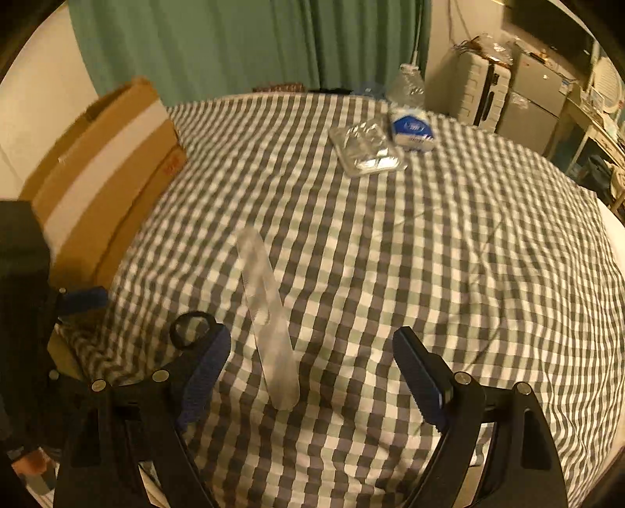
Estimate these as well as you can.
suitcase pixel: [482, 93]
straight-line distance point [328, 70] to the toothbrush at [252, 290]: can't see any toothbrush
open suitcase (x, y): not in this picture
